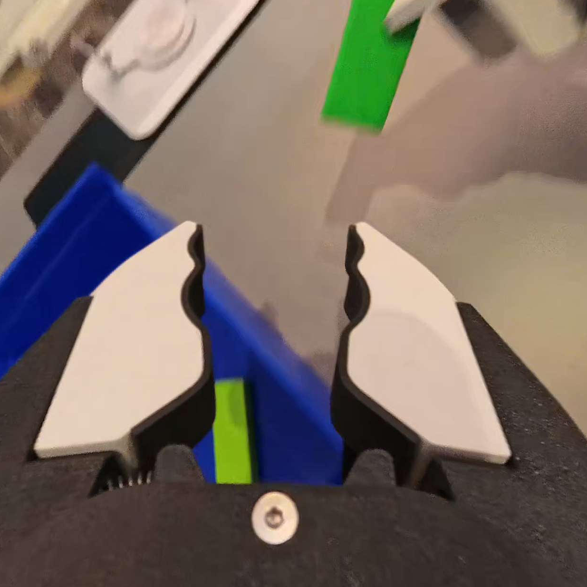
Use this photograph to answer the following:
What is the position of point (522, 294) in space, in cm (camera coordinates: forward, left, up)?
(26.2, -15.1, 0.2)

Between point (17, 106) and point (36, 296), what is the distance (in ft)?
6.569

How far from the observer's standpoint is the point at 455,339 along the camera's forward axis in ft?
0.279

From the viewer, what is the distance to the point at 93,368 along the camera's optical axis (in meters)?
0.074

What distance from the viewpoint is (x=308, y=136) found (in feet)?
1.084

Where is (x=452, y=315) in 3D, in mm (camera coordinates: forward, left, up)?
(91, -36, -4)

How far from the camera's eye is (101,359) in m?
0.076

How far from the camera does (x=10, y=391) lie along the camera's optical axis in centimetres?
6.9

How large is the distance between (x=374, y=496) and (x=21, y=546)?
0.045m

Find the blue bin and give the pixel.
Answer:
(80, 287)

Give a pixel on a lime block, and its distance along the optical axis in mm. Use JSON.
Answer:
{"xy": [232, 430], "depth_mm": 305}

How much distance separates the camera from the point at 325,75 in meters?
0.331

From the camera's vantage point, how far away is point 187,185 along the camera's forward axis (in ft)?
1.216

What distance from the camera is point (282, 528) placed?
0.184ft
